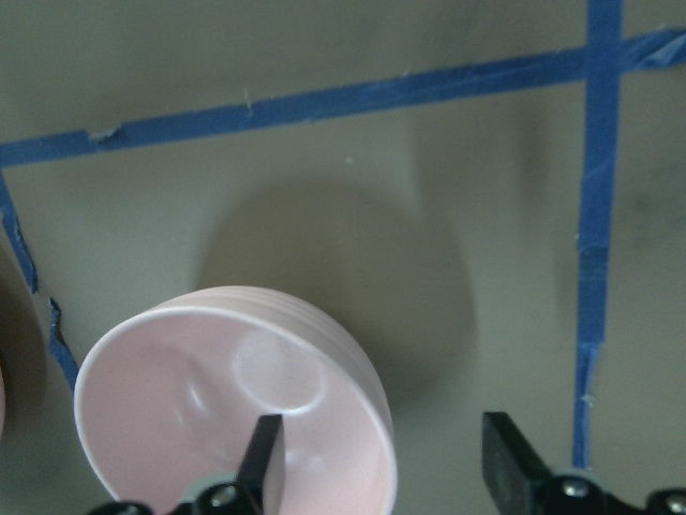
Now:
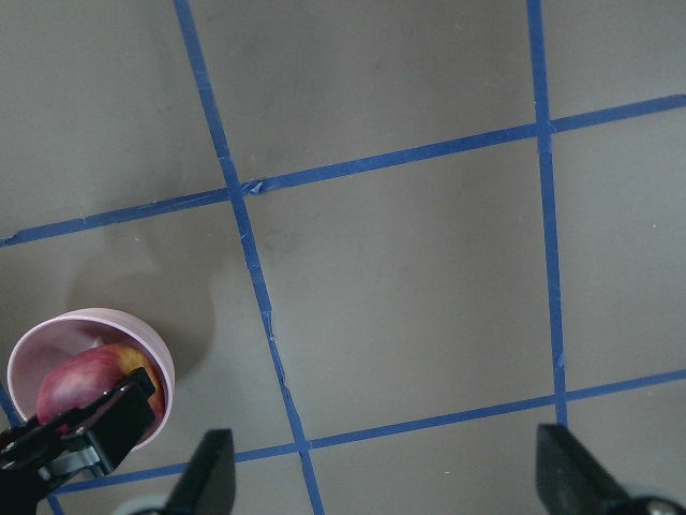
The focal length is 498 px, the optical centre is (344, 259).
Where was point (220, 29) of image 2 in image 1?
out of view
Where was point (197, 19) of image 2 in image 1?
out of view
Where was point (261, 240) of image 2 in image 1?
[630, 188]
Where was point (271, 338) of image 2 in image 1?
[585, 396]
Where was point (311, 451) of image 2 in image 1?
out of view
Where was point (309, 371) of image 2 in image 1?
[644, 470]
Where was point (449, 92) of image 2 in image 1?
out of view
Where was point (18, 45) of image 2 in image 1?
out of view
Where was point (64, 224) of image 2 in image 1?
[210, 115]
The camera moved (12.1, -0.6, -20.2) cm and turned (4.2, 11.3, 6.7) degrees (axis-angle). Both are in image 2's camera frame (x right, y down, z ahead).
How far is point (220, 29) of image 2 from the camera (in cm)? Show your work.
In image 1: out of view, so can't triangulate
Depth ≈ 33.3 cm
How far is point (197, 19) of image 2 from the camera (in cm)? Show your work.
In image 1: out of view, so can't triangulate
Depth ≈ 33.1 cm
